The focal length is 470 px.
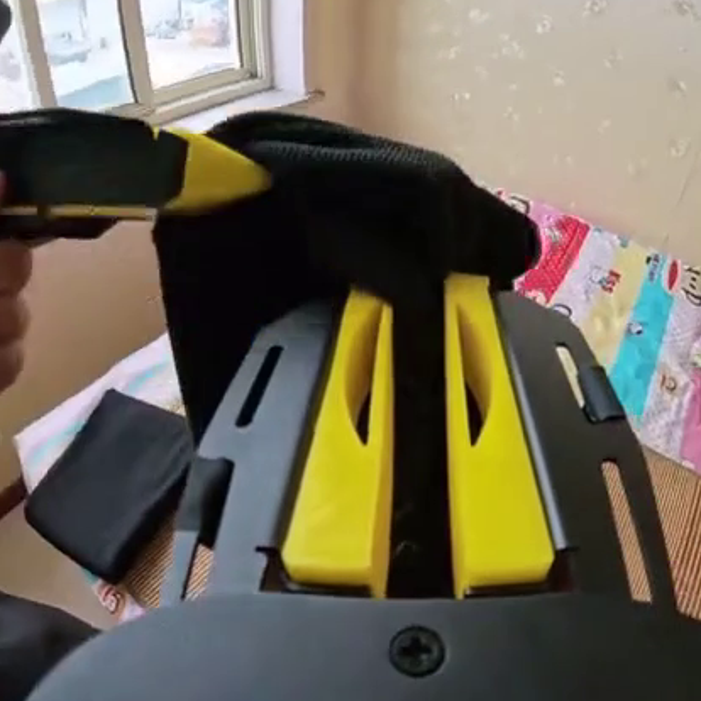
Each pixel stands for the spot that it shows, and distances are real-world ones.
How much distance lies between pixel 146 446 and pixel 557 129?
1.54 m

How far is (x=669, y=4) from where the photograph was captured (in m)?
0.91

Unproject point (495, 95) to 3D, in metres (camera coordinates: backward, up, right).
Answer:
(-1.461, 0.899, 0.501)

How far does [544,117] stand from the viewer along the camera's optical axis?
1.39m

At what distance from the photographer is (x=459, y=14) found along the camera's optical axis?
136.1cm

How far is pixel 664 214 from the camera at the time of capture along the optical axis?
1.29 meters

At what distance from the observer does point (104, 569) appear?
77.5 cm

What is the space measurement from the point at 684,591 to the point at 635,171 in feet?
4.09

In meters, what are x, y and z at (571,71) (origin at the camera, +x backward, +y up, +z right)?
(-1.236, 0.890, 0.700)

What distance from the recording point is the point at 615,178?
4.403 feet

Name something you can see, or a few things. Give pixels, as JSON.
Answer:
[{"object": "garment", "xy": [366, 202]}]

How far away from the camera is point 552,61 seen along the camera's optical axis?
125.6 cm

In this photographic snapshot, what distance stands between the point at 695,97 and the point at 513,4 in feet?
2.20

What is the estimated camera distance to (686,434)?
0.91 m
